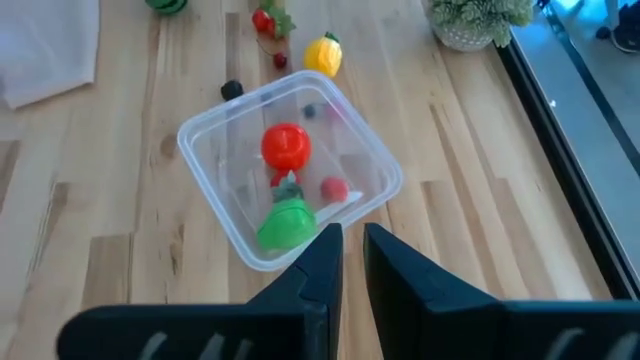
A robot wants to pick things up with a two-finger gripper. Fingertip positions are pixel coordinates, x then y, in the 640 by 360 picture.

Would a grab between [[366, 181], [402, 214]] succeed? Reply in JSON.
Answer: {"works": true}

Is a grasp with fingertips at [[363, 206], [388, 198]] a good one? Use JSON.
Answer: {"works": false, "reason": "too_narrow"}

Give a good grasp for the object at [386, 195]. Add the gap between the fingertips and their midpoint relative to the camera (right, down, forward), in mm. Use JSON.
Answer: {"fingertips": [[367, 191], [385, 213]], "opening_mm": 32, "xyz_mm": [61, 24, 368]}

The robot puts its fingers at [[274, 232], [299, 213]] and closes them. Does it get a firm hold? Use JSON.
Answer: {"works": false, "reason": "too_narrow"}

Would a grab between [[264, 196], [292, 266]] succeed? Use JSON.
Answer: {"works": true}

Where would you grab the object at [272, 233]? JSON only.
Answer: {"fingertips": [[261, 200], [309, 259]]}

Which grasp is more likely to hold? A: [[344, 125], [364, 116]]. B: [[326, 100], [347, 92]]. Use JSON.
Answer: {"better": "B", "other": "off_balance"}

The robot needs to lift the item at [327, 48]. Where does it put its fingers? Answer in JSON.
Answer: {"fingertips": [[307, 92], [348, 82]]}

